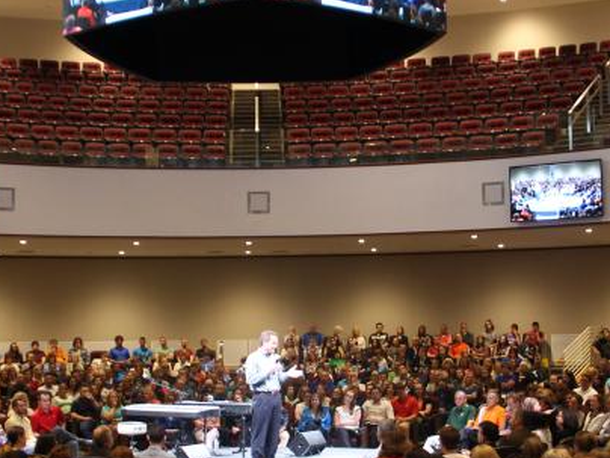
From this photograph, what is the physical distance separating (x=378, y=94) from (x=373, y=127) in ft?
7.81

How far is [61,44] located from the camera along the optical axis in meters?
25.7

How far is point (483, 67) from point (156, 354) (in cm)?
929

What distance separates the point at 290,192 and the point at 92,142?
12.4 feet

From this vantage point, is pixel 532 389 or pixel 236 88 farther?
pixel 236 88

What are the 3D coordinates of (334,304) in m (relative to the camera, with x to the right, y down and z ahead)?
(0.65, 1.70, 24.42)

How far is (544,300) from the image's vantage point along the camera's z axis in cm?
2348

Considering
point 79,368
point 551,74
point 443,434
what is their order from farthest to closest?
point 551,74
point 79,368
point 443,434

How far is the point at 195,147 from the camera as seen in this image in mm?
20685

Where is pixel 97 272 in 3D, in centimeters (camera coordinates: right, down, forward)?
(-472, 99, 2446)

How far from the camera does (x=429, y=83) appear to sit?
23405 millimetres

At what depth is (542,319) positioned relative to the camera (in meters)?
23.4

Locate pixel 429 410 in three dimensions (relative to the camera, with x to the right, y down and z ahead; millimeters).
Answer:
(1836, 2680, 16061)

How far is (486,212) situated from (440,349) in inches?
109

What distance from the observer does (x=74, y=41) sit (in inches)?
544

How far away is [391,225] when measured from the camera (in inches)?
792

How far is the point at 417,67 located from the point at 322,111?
286cm

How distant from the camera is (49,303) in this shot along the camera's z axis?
24.2 metres

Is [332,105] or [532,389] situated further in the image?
[332,105]

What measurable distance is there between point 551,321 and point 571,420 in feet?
38.7

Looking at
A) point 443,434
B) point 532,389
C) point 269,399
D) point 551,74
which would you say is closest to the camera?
point 443,434

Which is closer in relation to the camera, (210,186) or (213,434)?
(213,434)

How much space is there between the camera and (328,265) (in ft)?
80.4
